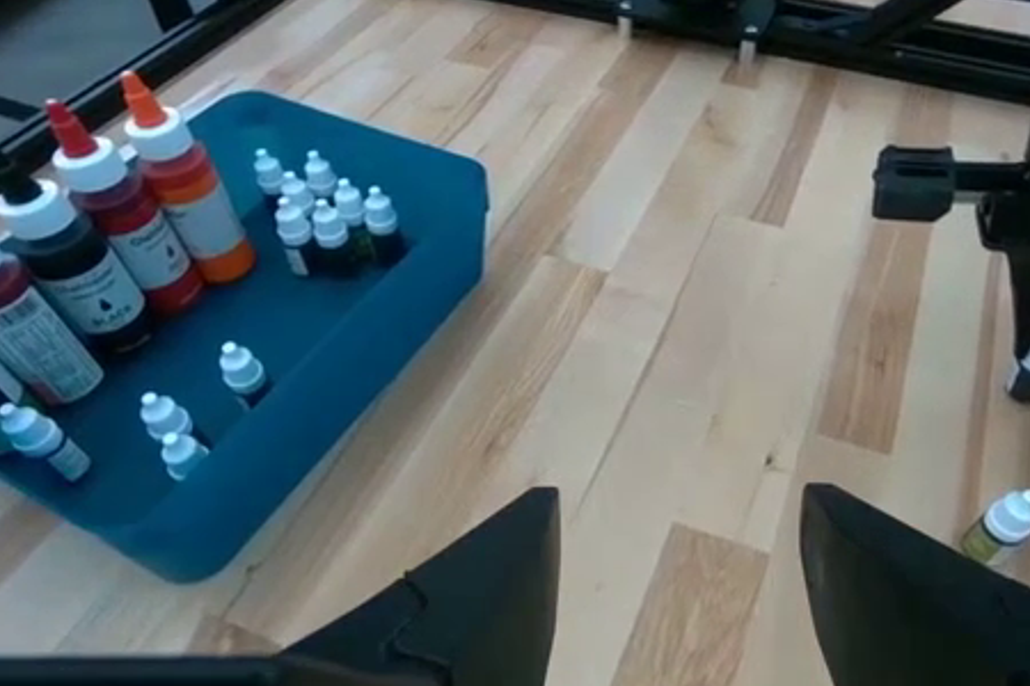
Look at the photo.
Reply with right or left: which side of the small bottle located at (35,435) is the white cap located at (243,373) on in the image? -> right
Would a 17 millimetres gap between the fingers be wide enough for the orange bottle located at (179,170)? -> no
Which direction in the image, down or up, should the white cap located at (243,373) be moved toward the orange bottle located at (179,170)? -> up
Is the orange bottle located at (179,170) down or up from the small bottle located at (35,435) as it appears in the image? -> up
